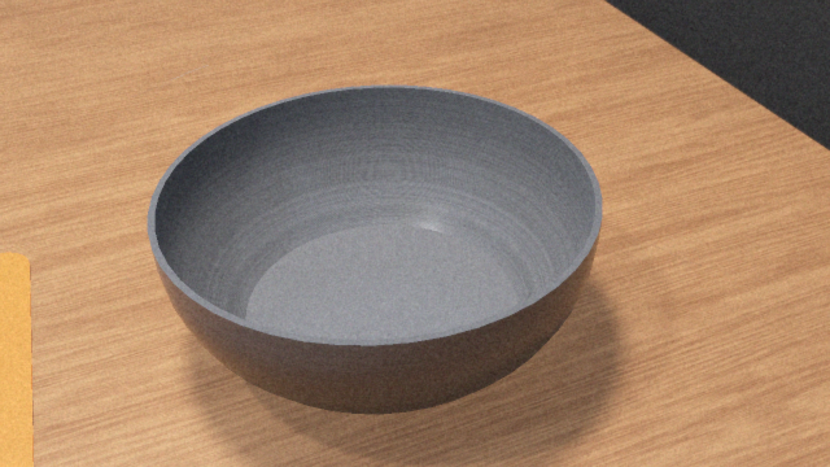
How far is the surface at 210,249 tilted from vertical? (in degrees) 31°
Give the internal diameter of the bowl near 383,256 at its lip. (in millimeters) 130 mm
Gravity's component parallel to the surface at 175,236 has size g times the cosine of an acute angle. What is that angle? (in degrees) 13°
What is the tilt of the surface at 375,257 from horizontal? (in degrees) 0°
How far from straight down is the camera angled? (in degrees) 53°
